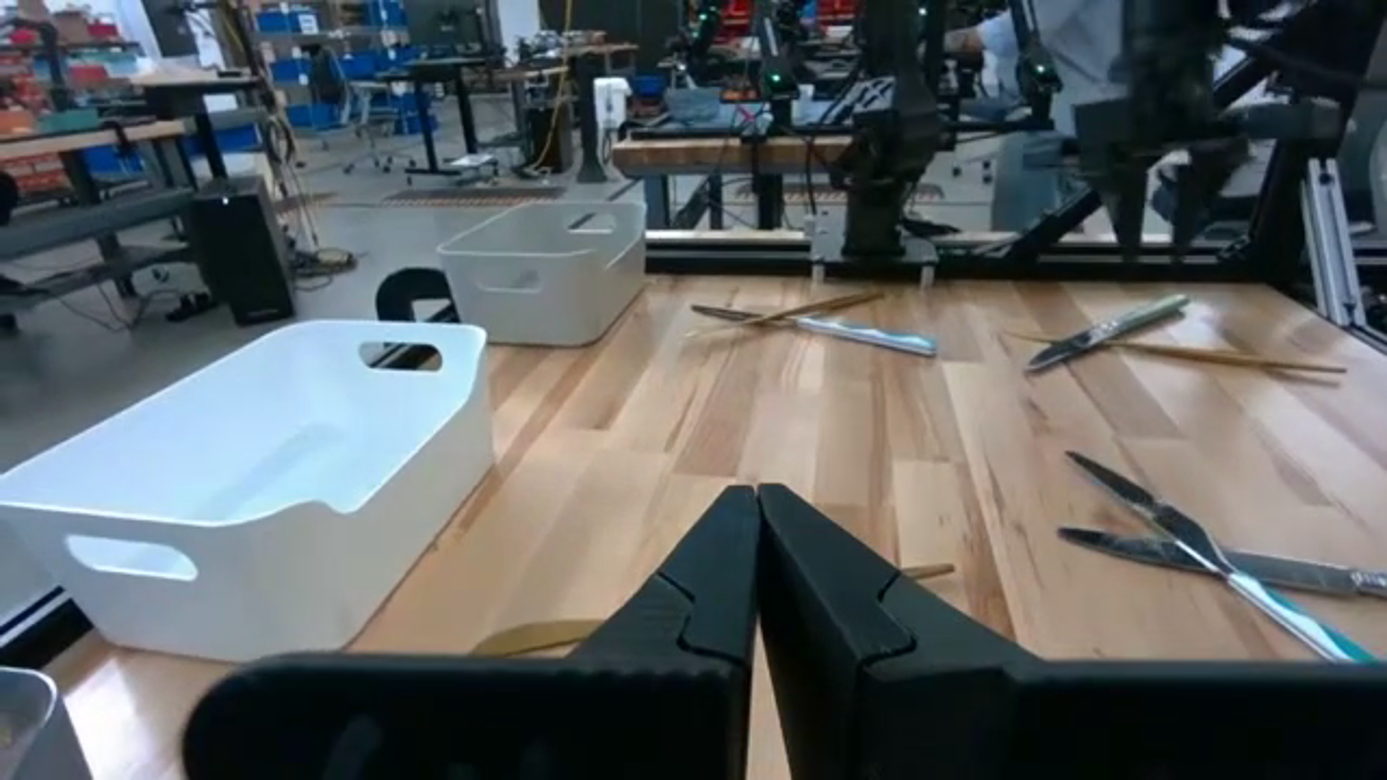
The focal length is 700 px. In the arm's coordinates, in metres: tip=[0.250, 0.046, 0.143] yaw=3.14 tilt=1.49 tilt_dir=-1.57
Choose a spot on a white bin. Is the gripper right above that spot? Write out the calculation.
White bin: at (180, 544)
Spot straight below the gripper: below the image
Offset right in the image ≈ -0.208 m
Offset up in the image ≈ 0.119 m
Image right, in the arm's axes = (cos(yaw), sin(yaw)) = (cos(3.14), sin(3.14)) = (-1.000, 0.002)
Image up, in the arm's axes = (-sin(yaw), cos(yaw)) = (-0.002, -1.000)
Move = offset right × image right + offset up × image up = -0.208 × (-1.000, 0.002) + 0.119 × (-0.002, -1.000) = (0.208, -0.119) m
New position = tip + move = (0.250, 0.046) + (0.208, -0.119) = (0.458, -0.073) m
Distance to move = √(0.208² + (-0.119)²) = 0.240 m
Lined up (within 0.02 m)? 0.240 ≥ 0.02, so no
